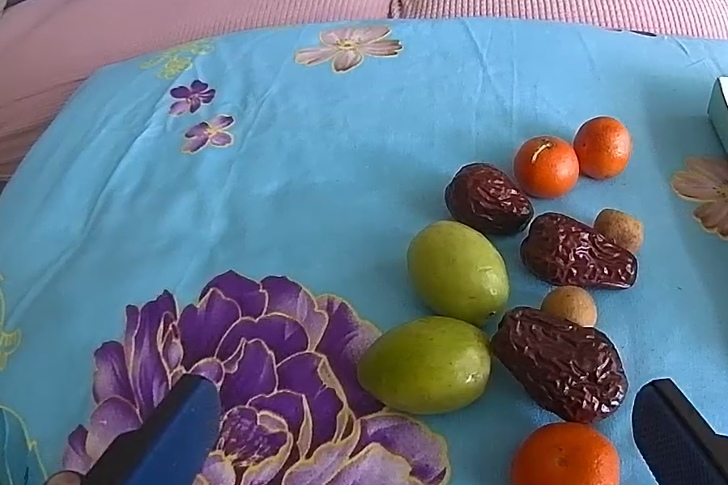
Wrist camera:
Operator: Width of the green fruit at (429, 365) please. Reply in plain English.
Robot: Maybe 5.1 centimeters.
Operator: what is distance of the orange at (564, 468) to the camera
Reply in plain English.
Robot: I'd estimate 14.8 centimeters.
